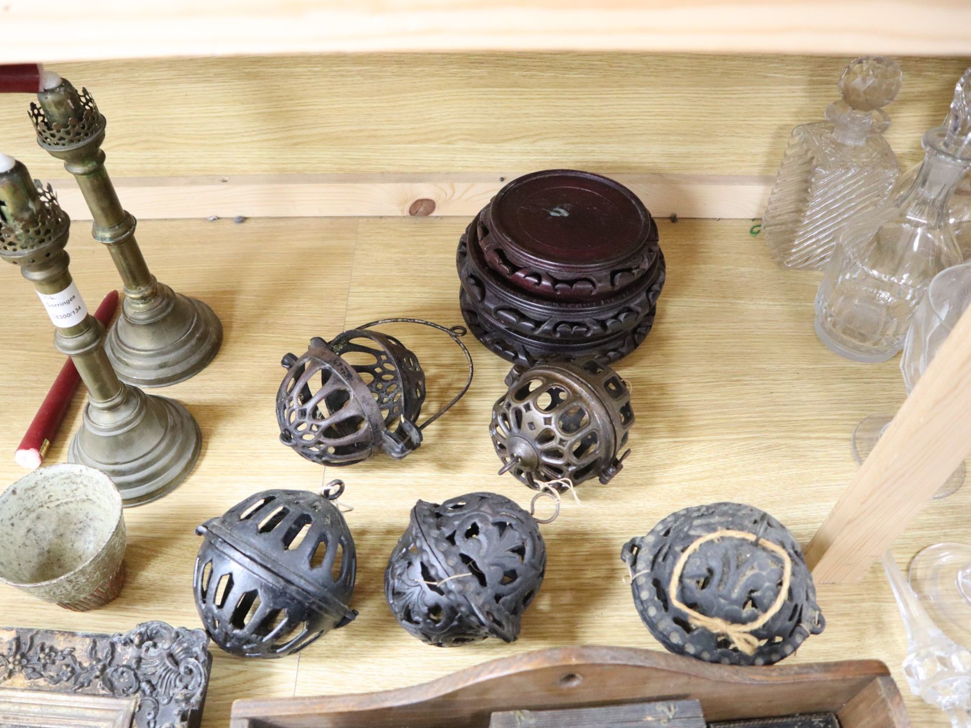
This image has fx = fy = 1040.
Query: What's the distance from my viewpoint to the ceramic cup seen at column 59, row 537? A rough figure will do.
Result: approx. 74 cm
Query: For this image, is the red candle seen at column 55, row 402 less than 200 cm away from the camera? (Y/N)
Result: Y
Query: distance from camera to the brass candlestick seen at column 110, row 406? A rough figure will do.
Result: approx. 76 cm
Query: Could you check if the spot at pixel column 531, row 90 is closer to the camera than 200 cm? (Y/N)
Result: Y
